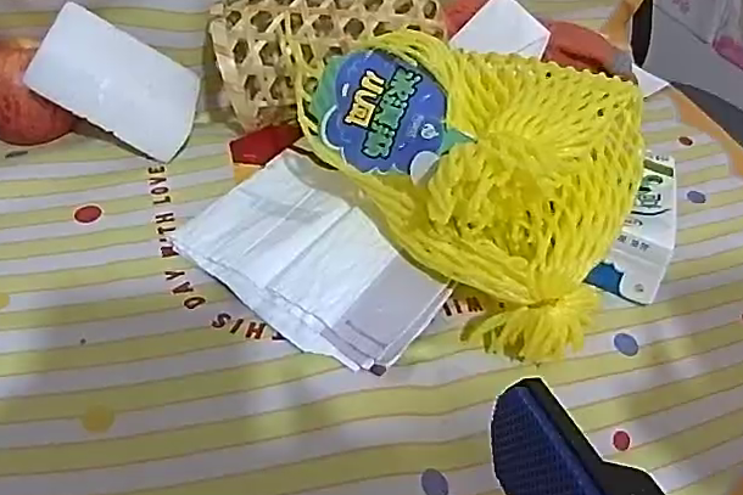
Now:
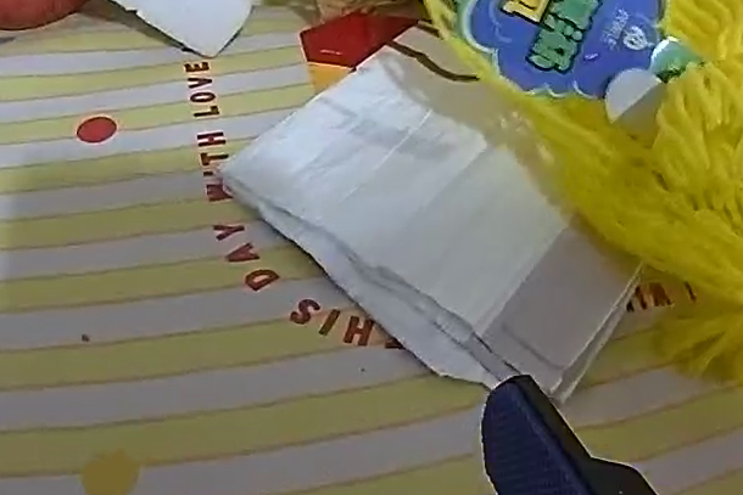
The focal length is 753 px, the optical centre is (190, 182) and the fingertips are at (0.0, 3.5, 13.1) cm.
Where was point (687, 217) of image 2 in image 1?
[468, 245]
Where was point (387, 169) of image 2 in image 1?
[279, 230]
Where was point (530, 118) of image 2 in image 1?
[368, 189]
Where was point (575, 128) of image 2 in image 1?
[394, 192]
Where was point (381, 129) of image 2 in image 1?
[277, 205]
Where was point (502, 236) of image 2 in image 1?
[352, 266]
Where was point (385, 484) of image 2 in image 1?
[267, 417]
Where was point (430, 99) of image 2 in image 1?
[314, 182]
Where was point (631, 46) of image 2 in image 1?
[426, 137]
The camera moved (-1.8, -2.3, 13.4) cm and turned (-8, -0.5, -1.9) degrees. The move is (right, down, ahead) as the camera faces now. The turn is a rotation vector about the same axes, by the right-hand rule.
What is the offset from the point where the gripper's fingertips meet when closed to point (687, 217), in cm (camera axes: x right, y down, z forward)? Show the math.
In image 1: (468, 245)
Lens distortion: too large to triangulate
Depth ~ 17.5 cm
Right of the camera ~ 13.7 cm
Down from the camera ~ 1.0 cm
From the fingertips = (right, down, depth) - fingertips = (13.7, 1.0, 17.5) - (0.0, 3.5, 13.1) = (13.7, -2.5, 4.4) cm
Between the fingers? no
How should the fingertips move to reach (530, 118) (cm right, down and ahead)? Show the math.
In image 1: (368, 189)
Lens distortion: too large to triangulate
Depth ~ 21.1 cm
Right of the camera ~ 10.3 cm
Down from the camera ~ -1.9 cm
From the fingertips = (right, down, depth) - fingertips = (10.3, -1.9, 21.1) - (0.0, 3.5, 13.1) = (10.3, -5.4, 8.0) cm
Between the fingers? no
